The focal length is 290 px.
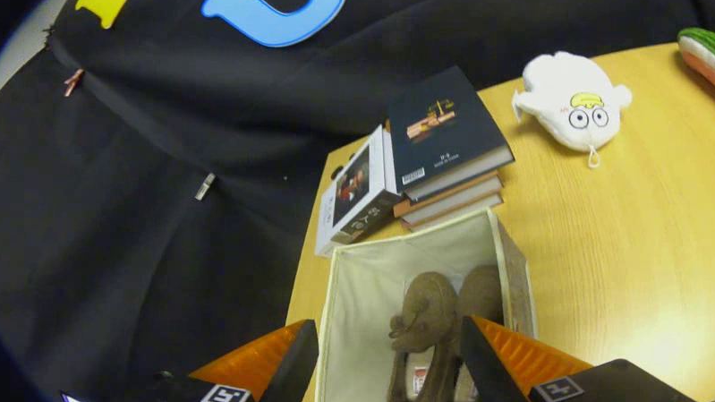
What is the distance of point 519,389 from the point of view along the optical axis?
69 mm

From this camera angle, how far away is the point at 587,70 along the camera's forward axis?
308 millimetres

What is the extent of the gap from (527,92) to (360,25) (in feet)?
1.399

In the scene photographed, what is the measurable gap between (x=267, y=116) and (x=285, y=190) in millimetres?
345

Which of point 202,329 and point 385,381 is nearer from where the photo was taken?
point 385,381

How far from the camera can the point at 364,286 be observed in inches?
14.37

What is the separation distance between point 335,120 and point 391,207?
0.471 metres

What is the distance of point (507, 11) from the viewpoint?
1.516ft

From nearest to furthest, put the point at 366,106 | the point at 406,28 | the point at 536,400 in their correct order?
the point at 536,400 → the point at 406,28 → the point at 366,106

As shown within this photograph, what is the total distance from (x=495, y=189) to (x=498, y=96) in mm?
310

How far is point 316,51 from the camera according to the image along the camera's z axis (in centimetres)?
63.4

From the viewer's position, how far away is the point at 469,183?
383mm

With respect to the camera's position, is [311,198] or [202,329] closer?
[202,329]

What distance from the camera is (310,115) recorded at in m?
0.804

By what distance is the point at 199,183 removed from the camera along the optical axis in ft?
3.169

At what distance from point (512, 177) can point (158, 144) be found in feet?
3.506

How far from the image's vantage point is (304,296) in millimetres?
631

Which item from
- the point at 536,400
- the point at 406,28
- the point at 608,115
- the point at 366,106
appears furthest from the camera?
the point at 366,106

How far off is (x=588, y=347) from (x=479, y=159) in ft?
1.035

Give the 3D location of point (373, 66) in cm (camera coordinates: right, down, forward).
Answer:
(3.2, -38.4, 66.2)

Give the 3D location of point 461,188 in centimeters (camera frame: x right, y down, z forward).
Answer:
(14.3, -2.1, 38.9)

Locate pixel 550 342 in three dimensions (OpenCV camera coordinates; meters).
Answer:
(0.232, 0.201, 0.262)

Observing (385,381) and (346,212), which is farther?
(346,212)
